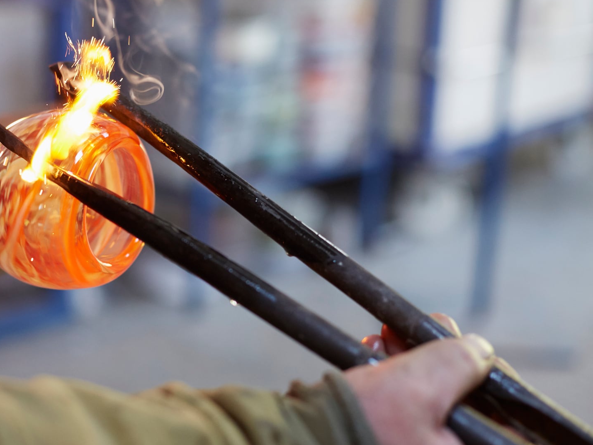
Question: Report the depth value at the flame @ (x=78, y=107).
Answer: Around 641 millimeters

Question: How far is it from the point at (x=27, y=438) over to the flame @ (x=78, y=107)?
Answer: Around 210 millimeters

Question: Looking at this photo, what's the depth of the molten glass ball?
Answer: Around 607 millimeters

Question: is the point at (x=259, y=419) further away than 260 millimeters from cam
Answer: Yes

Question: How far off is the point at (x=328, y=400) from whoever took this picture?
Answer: Around 537 millimeters

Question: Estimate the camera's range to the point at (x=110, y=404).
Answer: Around 525 millimeters

